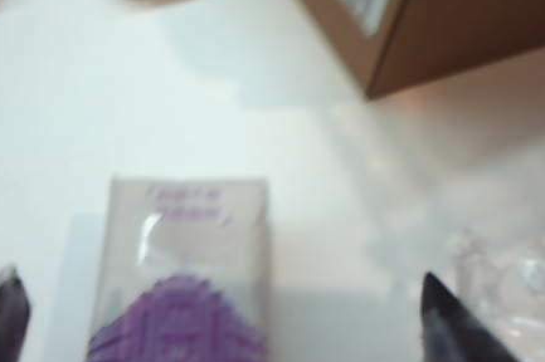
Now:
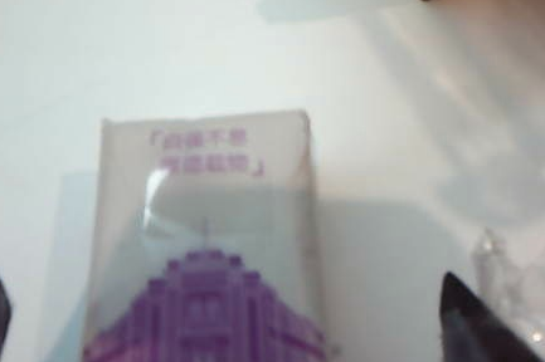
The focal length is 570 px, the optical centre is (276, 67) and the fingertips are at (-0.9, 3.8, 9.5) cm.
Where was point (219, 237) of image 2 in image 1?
[194, 266]
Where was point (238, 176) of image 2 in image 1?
[211, 223]
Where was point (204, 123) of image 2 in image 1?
[189, 184]
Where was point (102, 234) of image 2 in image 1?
[108, 258]
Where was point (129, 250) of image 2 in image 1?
[127, 271]
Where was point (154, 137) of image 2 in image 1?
[151, 191]
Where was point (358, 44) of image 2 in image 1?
[312, 131]
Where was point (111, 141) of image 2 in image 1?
[118, 191]
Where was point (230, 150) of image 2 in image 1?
[207, 204]
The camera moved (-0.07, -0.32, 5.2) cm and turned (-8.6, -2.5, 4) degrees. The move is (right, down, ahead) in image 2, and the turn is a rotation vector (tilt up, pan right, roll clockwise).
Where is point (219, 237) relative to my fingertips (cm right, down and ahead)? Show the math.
Same point in image 1: (194, 266)
Lens distortion: small
With the camera's turn undone = (194, 266) rotated by (8.6, 2.5, -4) degrees = (233, 178)
Parallax in y = 178 - 237 = -59 px
Pixels from centre = 178 - 67 = 111 px
Depth = (focal length * move down - pixels from centre * move ahead) / parallax = (570 * (-0.32) - 111 * 5.2) / (-59) = (-182.4 - 577.2) / (-59) = -759.6 / (-59) = 12.9 cm
Right of the camera = (x - centre x) * depth / focal length = (219 - 276) * 12.9 / 570 = -1.3 cm
Down from the camera = (y - centre y) * depth / focal length = (237 - 67) * 12.9 / 570 = 3.8 cm
Offset = (right, down, depth) - fingertips = (-1.3, 3.8, 12.9) - (-0.9, 3.8, 9.5) = (-0.4, 0.0, 3.4) cm
Between the fingers? no
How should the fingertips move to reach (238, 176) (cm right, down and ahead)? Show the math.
Same point in image 1: (211, 223)
Lens distortion: small
With the camera's turn undone = (211, 223) rotated by (8.6, 2.5, -4) degrees = (245, 137)
Parallax in y = 137 - 176 = -39 px
Pixels from centre = 137 - 67 = 70 px
Depth = (focal length * move down - pixels from centre * move ahead) / parallax = (570 * (-0.32) - 70 * 5.2) / (-39) = (-182.4 - 364) / (-39) = -546.4 / (-39) = 14.0 cm
Right of the camera = (x - centre x) * depth / focal length = (238 - 276) * 14.0 / 570 = -0.9 cm
Down from the camera = (y - centre y) * depth / focal length = (176 - 67) * 14.0 / 570 = 2.7 cm
Offset = (right, down, depth) - fingertips = (-0.9, 2.7, 14.0) - (-0.9, 3.8, 9.5) = (0.0, -1.1, 4.5) cm
Between the fingers? no
